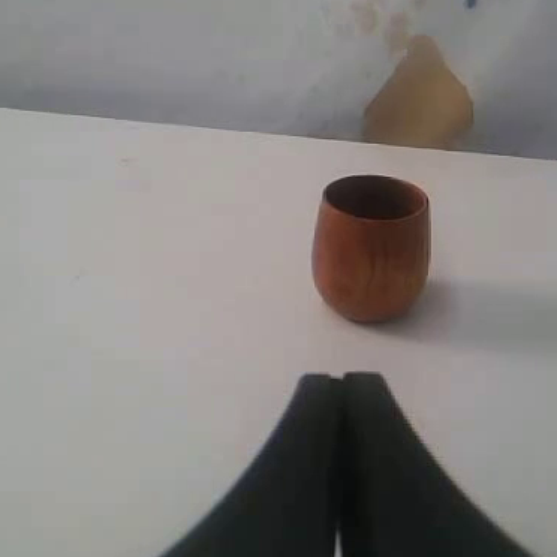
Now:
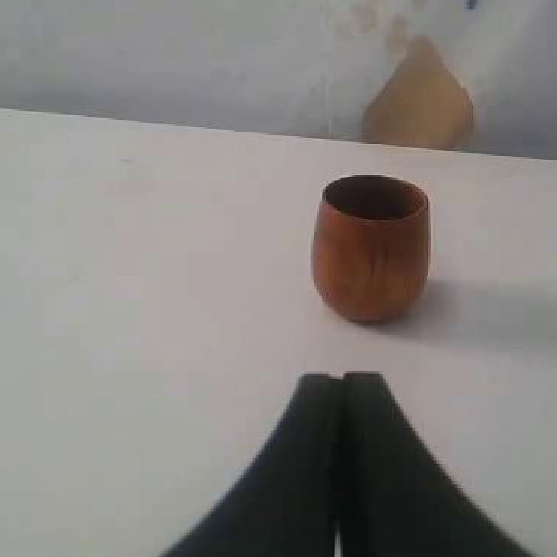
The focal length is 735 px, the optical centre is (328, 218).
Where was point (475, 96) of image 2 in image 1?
[475, 94]
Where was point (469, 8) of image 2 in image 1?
[468, 6]
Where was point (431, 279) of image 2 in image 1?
[431, 278]
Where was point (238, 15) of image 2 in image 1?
[238, 14]
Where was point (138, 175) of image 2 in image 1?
[138, 174]
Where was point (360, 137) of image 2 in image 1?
[359, 135]
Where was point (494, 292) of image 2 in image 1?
[494, 292]
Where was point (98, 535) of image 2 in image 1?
[99, 535]
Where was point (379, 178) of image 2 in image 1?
[379, 179]
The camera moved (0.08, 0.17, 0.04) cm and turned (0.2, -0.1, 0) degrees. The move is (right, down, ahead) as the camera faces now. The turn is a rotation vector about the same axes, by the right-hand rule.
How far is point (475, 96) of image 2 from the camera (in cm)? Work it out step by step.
In image 1: (475, 94)
Lens distortion: small
Corrected for the turn = (475, 94) rotated by (-0.2, 0.1, 0) degrees = (476, 97)
Disparity in x = 476 − 475 = 1 px, too small to triangulate
Estimated depth ≈ 72.9 cm
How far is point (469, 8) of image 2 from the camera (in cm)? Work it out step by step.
In image 1: (468, 6)
Lens distortion: small
Corrected for the turn = (468, 6) rotated by (-0.2, 0.1, 0) degrees = (469, 9)
Disparity in y = 9 − 8 = 1 px, too small to triangulate
Estimated depth ≈ 68.8 cm
